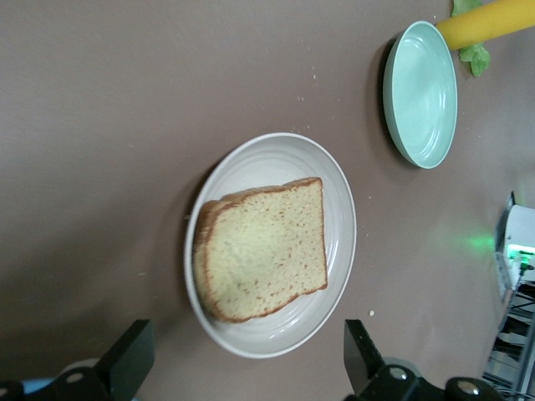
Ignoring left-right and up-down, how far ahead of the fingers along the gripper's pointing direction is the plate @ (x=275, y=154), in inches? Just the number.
5.4
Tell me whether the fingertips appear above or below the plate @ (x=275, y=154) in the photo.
below
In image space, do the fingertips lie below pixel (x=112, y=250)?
yes
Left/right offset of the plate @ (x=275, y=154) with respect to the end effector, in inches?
0.6 to the right
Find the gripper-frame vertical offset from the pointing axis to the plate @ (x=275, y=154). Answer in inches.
3.7 up
